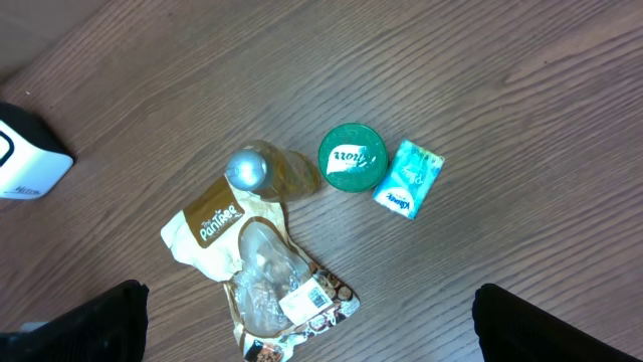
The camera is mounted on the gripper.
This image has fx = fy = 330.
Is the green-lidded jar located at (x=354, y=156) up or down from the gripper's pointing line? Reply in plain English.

To aim directly at the green-lidded jar located at (x=354, y=156), the end effector must shift, in its own frame, down.

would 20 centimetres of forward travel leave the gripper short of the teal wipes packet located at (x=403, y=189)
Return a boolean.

True

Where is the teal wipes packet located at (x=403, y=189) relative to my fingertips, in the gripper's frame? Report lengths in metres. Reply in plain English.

The TCP reaches the teal wipes packet located at (x=403, y=189) after a tool-frame translation of 0.090 metres to the right, 0.084 metres down and 0.244 metres forward.

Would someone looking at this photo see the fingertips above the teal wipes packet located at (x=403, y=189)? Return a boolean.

False.

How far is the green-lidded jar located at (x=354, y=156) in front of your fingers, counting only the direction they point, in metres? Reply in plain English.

The remaining forward travel before the fingers are even with the green-lidded jar located at (x=354, y=156) is 0.209 metres.

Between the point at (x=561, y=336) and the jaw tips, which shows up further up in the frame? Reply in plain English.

In the frame, the jaw tips appear further up.

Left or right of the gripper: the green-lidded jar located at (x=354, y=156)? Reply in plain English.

To line up with the green-lidded jar located at (x=354, y=156), the gripper must shift right.

